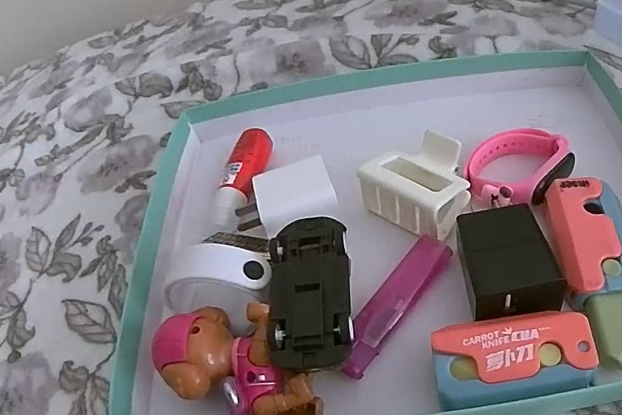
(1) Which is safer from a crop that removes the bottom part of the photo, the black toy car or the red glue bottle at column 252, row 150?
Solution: The red glue bottle.
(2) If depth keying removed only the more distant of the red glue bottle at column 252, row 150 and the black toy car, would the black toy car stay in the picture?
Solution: Yes.
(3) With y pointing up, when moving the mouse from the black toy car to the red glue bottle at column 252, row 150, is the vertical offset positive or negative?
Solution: Positive.
